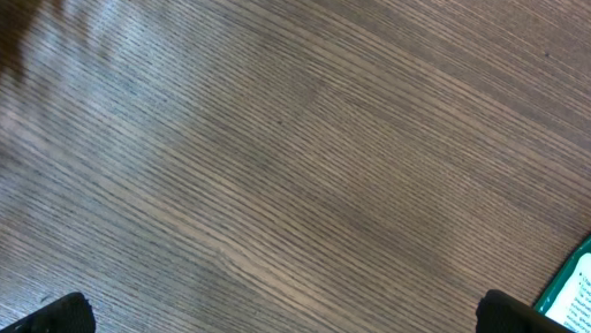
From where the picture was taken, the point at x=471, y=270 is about 187 millimeters away.
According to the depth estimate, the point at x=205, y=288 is 173 millimeters from the camera.
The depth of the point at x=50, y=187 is 168 millimeters.
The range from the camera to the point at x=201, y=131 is 176 millimeters.
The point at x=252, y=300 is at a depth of 175 millimeters.
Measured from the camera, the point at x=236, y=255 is 175 millimeters away.
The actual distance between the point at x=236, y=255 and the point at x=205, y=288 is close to 21 millimeters.
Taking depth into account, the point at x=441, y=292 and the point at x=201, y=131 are 142 millimeters apart.
